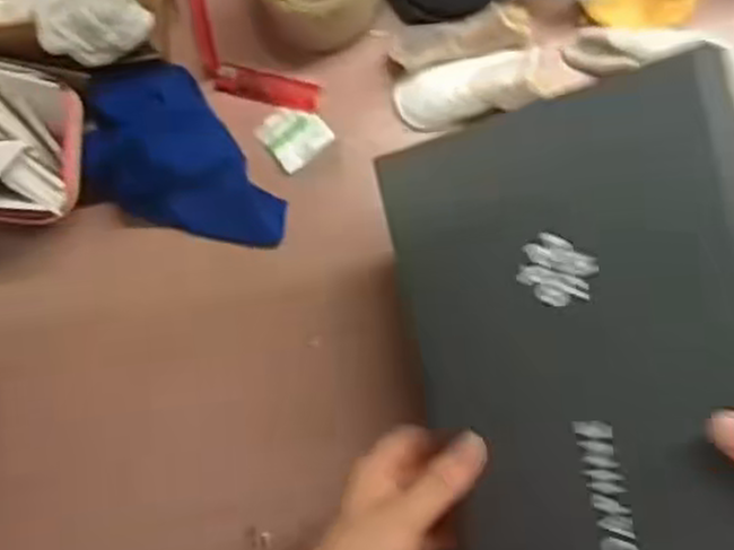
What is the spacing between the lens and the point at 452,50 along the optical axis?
2.024 feet

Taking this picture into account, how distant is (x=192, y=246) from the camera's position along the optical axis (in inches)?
25.32

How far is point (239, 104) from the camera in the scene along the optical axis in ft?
2.110

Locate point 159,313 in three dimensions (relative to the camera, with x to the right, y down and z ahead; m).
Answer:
(-0.156, 0.029, 0.645)

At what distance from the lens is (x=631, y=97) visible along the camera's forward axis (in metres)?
0.504

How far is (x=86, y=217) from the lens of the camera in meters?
0.645

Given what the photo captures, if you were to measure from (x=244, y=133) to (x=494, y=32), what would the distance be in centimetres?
19.2

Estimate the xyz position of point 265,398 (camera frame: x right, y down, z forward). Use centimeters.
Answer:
(-7.6, 9.2, 63.9)

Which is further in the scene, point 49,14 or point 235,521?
point 235,521

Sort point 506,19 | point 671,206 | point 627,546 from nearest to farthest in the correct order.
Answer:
point 627,546
point 671,206
point 506,19

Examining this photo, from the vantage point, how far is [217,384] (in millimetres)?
642

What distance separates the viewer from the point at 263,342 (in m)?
0.642

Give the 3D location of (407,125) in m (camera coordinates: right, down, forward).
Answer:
(0.029, -0.108, 0.636)

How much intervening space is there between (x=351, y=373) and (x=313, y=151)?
0.545 feet

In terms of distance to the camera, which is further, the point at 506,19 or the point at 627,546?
the point at 506,19

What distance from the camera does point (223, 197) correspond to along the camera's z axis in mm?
635

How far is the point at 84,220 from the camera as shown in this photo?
644mm

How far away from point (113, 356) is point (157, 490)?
0.350 feet

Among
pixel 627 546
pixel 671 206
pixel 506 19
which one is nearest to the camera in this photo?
pixel 627 546

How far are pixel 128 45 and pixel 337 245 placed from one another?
19.8cm

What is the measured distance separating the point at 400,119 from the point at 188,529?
341 mm

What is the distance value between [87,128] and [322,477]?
12.15 inches

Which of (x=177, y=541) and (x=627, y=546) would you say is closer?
(x=627, y=546)
